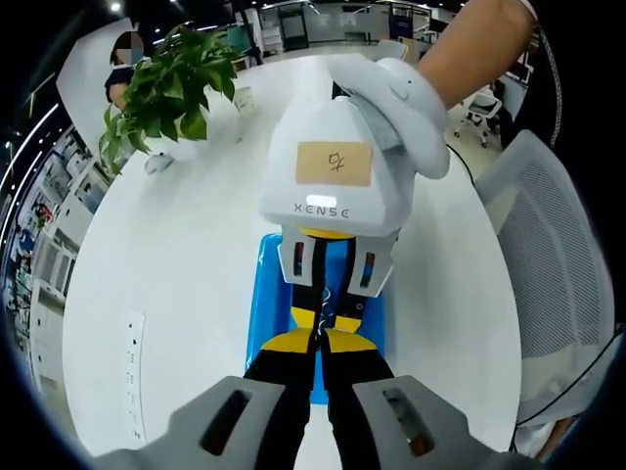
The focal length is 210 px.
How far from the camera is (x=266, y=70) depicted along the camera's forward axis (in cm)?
90.3

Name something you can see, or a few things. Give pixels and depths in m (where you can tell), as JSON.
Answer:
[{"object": "container", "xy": [267, 293], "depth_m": 0.207}, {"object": "mesh chair", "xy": [547, 264]}]

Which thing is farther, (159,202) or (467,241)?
(159,202)

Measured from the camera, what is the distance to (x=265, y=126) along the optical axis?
1.511 feet

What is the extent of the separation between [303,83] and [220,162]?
0.50 m

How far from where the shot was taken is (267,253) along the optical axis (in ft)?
0.71

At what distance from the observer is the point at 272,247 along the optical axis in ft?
0.74

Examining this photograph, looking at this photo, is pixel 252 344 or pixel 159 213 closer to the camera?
pixel 252 344

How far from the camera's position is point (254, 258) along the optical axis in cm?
26.8

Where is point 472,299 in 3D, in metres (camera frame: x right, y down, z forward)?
(0.197, 0.080, 0.199)

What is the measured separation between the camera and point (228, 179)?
14.37 inches

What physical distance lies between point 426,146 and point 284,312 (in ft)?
0.71

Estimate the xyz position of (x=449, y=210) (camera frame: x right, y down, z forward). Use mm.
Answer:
(204, -40, 271)

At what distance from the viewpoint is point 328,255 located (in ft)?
0.81

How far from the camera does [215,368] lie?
193 mm

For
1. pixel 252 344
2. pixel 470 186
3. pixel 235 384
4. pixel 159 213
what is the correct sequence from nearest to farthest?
pixel 235 384, pixel 252 344, pixel 470 186, pixel 159 213

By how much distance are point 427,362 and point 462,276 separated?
11.8 cm

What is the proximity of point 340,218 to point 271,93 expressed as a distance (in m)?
0.77
